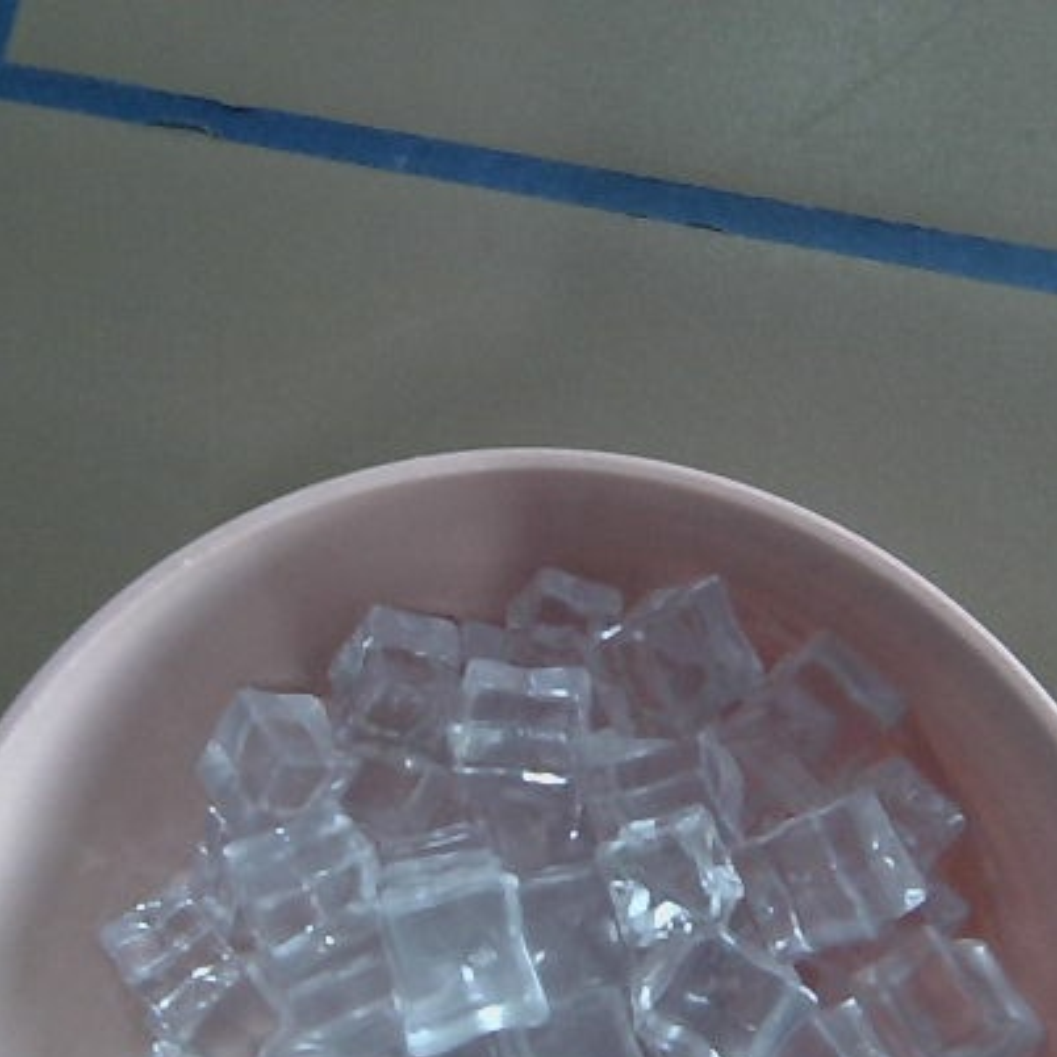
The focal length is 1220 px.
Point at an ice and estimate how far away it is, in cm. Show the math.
Pixel: (666, 869)
Edges: (610, 897), (726, 856)
Span in the image = √((726 - 610)² + (897 - 856)²) = 123 px
Physical span ≈ 2.3 cm
Distance from the camera = focal length · physical span / span in the image = 1220 · 2.3 / 123 = 22.8 cm
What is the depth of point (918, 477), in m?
0.28
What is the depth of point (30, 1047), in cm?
22.1
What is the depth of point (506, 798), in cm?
23.0
